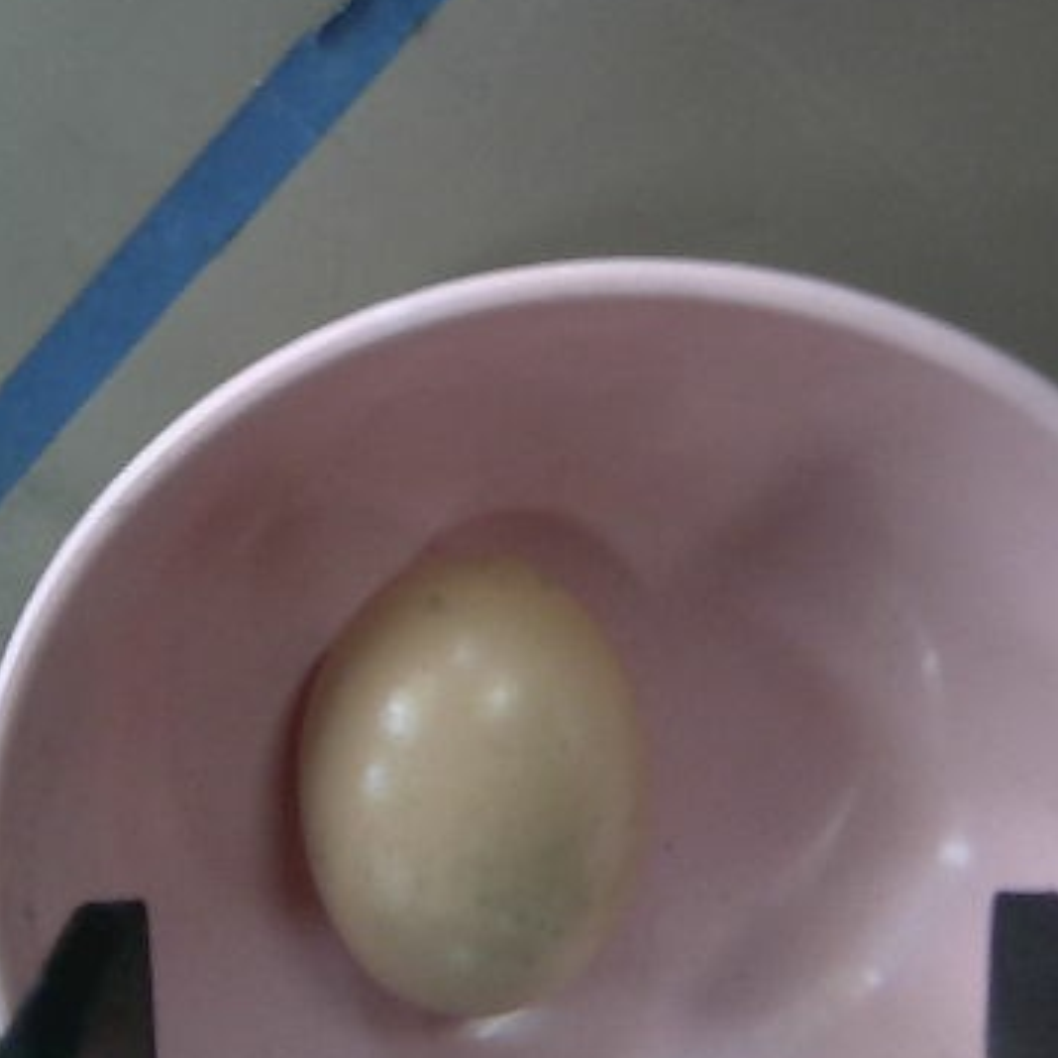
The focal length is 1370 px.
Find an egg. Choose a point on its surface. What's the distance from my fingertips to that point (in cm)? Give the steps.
Where the fingertips would meet: pixel (560, 929), depth ≈ 16.0 cm
Egg: pixel (468, 729), depth ≈ 16.2 cm
Forward = object depth − fingertip depth = 16.2 − 16.0 = 0.2 cm
Right of the fingertips ≈ -1.1 cm
Down from the fingertips ≈ -2.3 cm
Straight-line distance = √(forward² + right² + down²) = √(0.2² + (-1.1)² + (-2.3)²) = 2.6 cm
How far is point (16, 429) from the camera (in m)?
0.188
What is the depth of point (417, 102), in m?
0.174
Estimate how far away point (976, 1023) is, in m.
0.168
